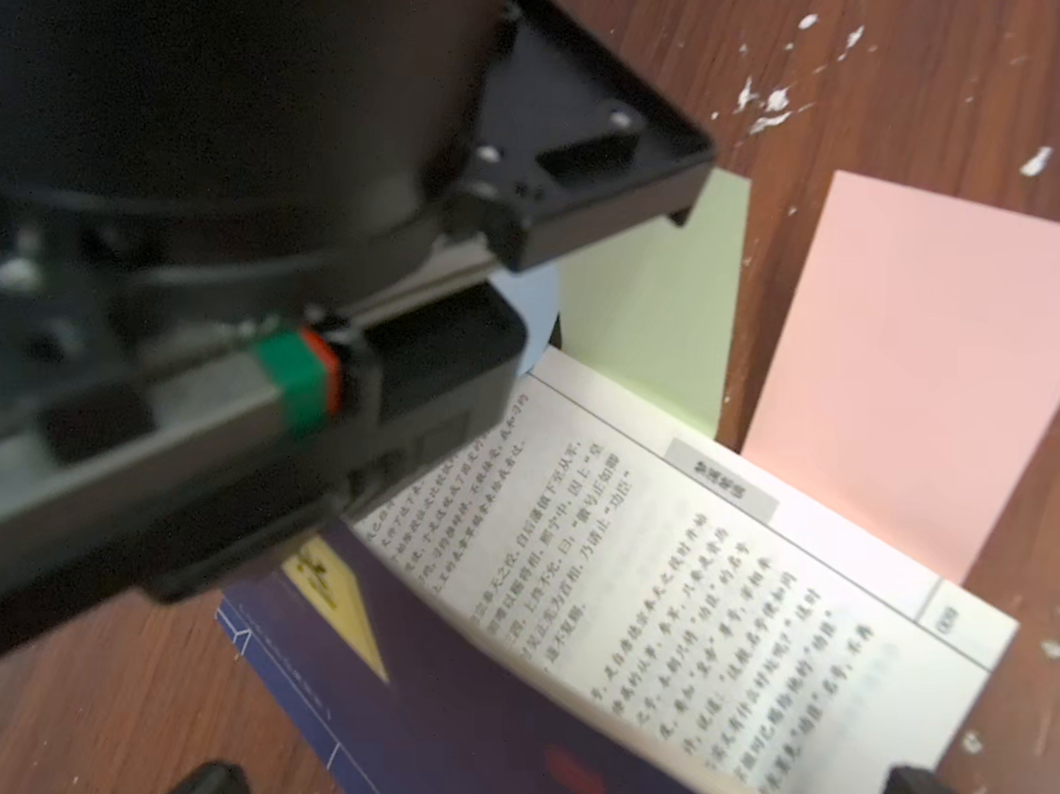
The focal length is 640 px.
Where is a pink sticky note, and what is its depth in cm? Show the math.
Position in the image: (952, 302)
Endpoints: (830, 507), (992, 207)
Size in the image = √((992 − 830)² + (507 − 207)²) = 341 px
Actual size ≈ 7.5 cm
Distance = focal length × actual size / size in the image = 640 × 7.5 / 341 = 14.1 cm
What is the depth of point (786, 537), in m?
0.148
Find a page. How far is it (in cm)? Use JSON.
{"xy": [662, 577], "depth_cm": 15.8}
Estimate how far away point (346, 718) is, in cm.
18.0
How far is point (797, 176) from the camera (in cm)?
16.7
